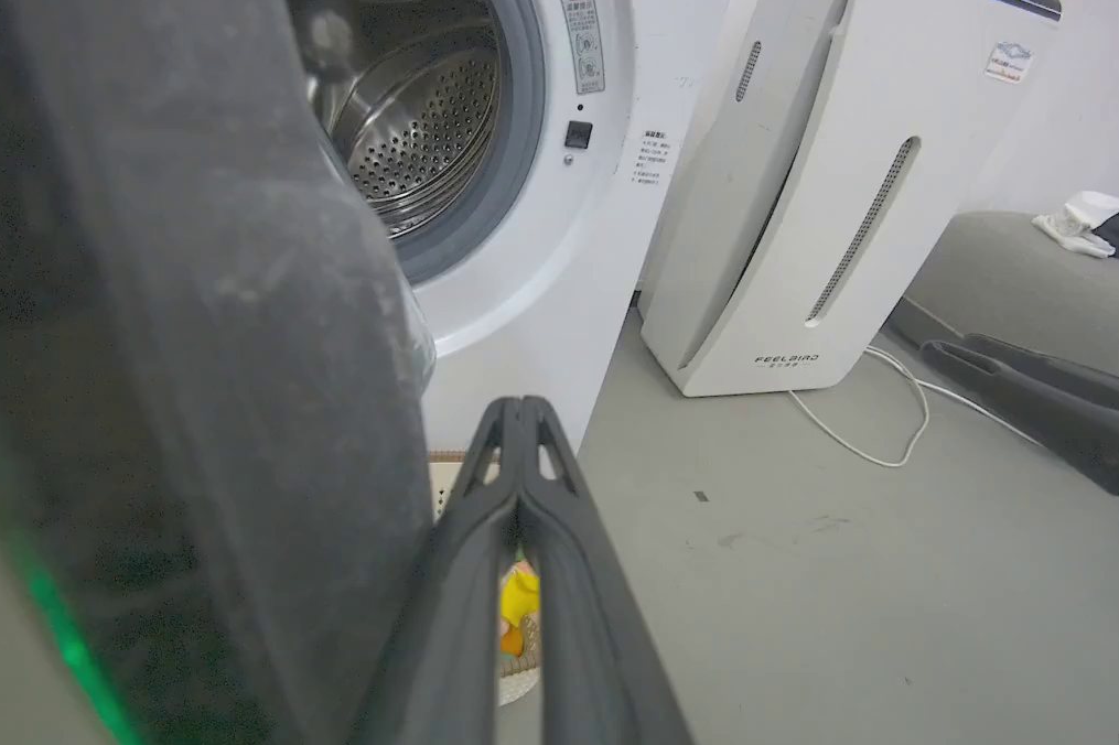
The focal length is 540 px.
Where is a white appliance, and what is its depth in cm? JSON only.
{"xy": [871, 95], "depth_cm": 67.2}
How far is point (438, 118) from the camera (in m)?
0.781
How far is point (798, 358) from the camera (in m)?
1.001
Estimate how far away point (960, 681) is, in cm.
64.5
